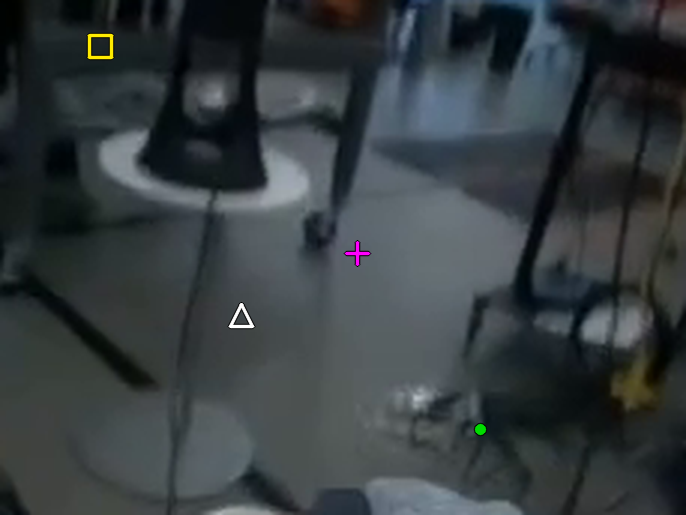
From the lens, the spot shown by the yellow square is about 2.3 meters away.
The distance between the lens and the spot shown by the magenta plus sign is 3.2 meters.
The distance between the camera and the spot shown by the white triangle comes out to 2.6 meters.
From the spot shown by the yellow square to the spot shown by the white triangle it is 0.8 meters.
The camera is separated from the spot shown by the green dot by 2.4 meters.
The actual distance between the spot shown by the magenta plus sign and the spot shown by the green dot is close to 1.0 meters.
